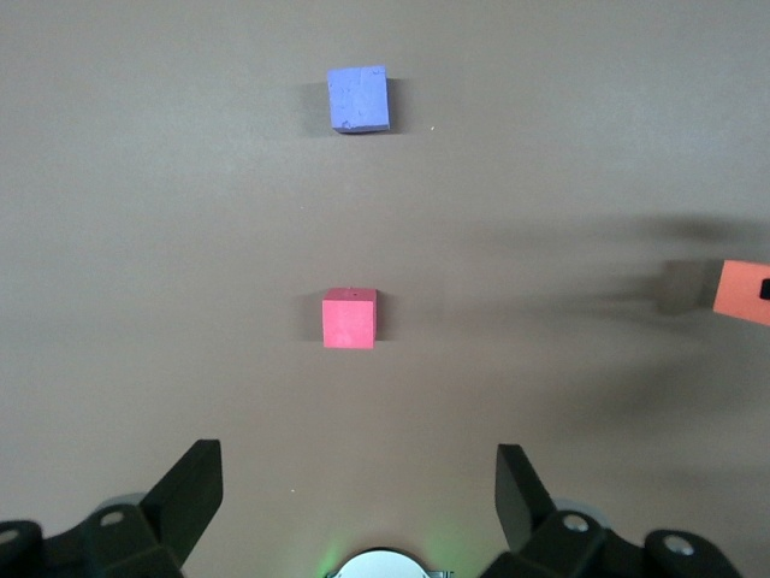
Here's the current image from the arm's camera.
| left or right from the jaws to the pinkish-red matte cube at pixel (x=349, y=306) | left |
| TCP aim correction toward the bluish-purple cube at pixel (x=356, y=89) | 0.9 inches to the left, 9.7 inches up |
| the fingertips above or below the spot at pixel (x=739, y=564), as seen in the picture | above |
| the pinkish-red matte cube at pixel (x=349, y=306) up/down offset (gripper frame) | 0.6 inches up |
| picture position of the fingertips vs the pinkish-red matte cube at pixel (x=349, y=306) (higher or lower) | lower |
